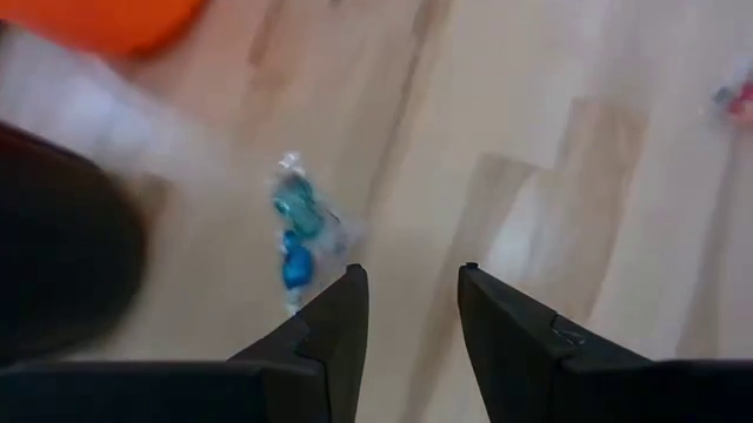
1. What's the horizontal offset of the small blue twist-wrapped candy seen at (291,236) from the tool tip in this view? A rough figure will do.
0.07 m left
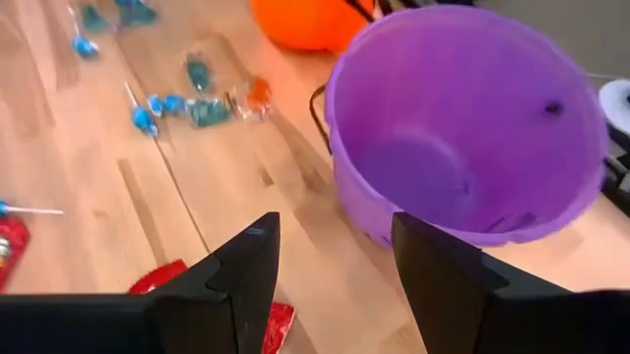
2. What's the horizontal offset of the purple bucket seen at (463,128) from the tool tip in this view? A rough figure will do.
0.13 m right
